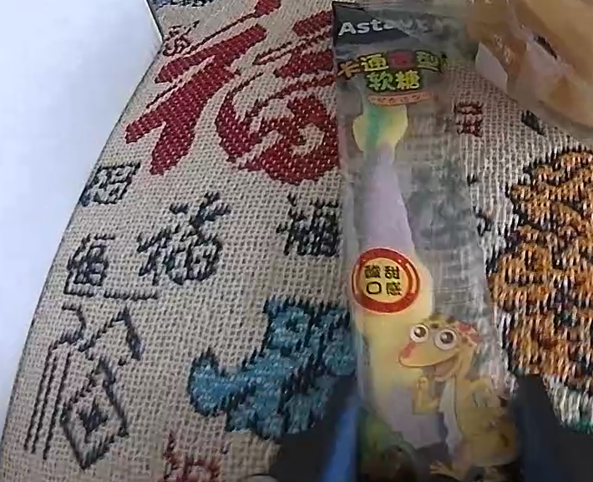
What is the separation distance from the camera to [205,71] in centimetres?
21.5

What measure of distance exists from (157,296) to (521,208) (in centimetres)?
11.5

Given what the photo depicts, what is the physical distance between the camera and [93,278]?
6.65 inches

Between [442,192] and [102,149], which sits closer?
[442,192]

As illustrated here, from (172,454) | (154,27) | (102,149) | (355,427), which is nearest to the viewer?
(355,427)

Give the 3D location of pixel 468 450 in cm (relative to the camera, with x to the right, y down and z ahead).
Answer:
(3.5, 4.5, 9.9)

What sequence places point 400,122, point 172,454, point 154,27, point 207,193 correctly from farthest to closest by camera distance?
point 154,27 → point 207,193 → point 400,122 → point 172,454

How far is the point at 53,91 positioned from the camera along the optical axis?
0.556 feet

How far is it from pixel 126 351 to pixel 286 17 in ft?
0.523

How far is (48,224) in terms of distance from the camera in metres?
0.174

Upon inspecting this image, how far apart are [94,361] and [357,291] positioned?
0.288 ft

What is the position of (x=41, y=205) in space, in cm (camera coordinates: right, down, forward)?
(-9.4, -1.3, 17.0)

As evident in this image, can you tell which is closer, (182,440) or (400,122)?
(182,440)

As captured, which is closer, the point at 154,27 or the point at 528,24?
the point at 528,24

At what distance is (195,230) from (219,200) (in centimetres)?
1.3

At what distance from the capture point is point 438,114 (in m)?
0.153

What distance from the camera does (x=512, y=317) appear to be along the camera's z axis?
125mm

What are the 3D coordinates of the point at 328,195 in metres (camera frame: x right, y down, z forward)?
(0.010, -0.014, 0.161)

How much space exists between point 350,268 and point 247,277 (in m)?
0.034

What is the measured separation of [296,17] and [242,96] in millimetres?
55

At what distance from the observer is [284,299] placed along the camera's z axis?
145mm

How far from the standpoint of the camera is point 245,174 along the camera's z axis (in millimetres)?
176

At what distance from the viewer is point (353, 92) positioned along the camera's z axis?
0.552ft
